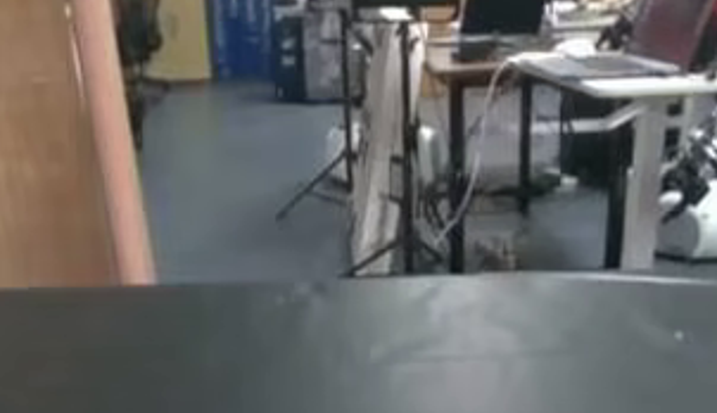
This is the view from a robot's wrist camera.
Given the point at (x=597, y=357) and the point at (x=150, y=36), return the one farther from the camera. Answer in a sentence.
The point at (x=150, y=36) is deeper.
I want to know how far the point at (x=397, y=122) is from the camera. Tell me briefly.
About 252 centimetres from the camera.
Estimate depth: the point at (x=233, y=62). Tell me briefly.
Roughly 670 centimetres.
The point at (x=563, y=155) is it farther from camera than the point at (x=428, y=221)? Reply YES or NO.
YES
What's the z-distance of the point at (x=255, y=221) from the camera? Answer in a sentence.
The camera is 346 centimetres from the point at (x=255, y=221).
